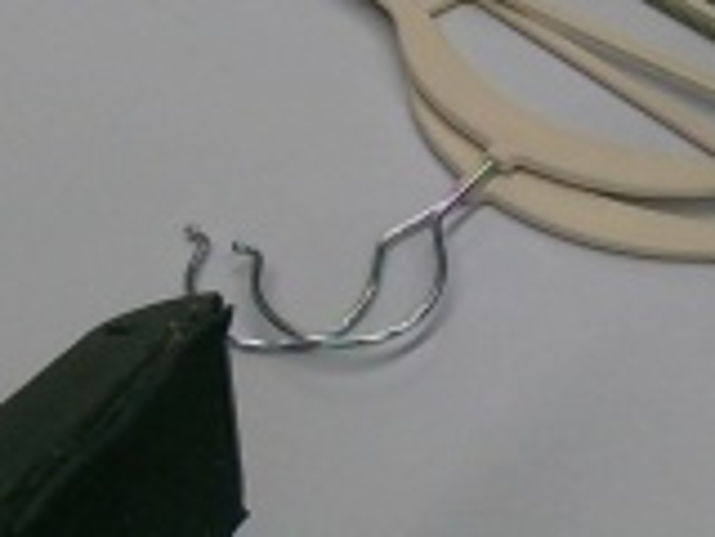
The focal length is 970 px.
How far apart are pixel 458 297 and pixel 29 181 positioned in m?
0.12

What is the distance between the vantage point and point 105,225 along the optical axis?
268 mm

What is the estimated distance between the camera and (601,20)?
1.063ft

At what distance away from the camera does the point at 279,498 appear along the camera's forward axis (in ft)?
0.69

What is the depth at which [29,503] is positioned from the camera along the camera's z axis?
0.07m

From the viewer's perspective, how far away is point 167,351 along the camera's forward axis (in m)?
0.09

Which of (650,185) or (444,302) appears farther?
(650,185)

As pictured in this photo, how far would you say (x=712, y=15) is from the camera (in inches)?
12.56

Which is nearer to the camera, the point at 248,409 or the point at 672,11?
the point at 248,409

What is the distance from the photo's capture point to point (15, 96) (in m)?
0.31

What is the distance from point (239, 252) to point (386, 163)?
0.05 meters

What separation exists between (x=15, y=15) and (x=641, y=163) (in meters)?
0.20

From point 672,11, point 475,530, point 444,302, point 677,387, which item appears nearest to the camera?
point 475,530

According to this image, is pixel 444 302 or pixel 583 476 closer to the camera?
pixel 583 476

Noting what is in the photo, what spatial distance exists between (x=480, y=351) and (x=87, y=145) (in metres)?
0.13

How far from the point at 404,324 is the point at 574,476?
2.25 inches

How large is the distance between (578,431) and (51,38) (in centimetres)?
21.0

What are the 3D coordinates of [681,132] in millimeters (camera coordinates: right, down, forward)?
(98, -42, 283)

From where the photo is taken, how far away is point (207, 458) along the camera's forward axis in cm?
9.0

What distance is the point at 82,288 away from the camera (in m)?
0.25

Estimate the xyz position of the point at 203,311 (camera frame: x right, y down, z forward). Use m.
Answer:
(-0.013, 0.004, 0.092)

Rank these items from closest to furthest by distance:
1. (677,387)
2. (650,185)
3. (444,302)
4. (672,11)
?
(677,387) → (444,302) → (650,185) → (672,11)

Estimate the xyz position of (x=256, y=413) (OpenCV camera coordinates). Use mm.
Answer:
(-21, 33, 225)
